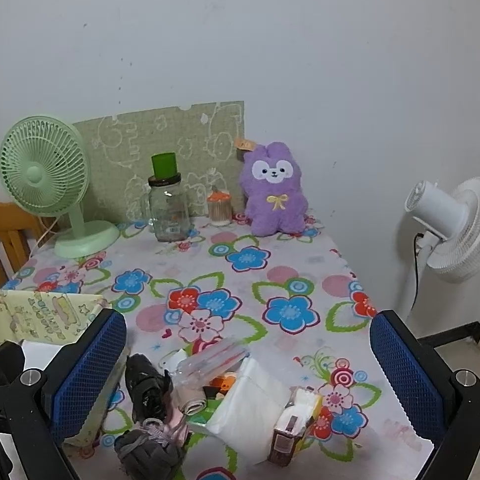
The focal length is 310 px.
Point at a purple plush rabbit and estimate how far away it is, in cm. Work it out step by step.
Position in the image: (270, 176)
Endpoints: (246, 194), (300, 185)
Size in pixels = sqrt((300 - 246)^2 + (194 - 185)^2) = 55 px
True size: about 12.2 cm
Distance = focal length * true size / size in pixels = 310 * 12.2 / 55 = 68.8 cm
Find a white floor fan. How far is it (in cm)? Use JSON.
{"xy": [466, 221], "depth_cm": 61.4}
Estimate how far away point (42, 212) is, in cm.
54.4
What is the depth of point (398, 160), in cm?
76.5
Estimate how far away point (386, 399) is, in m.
0.27
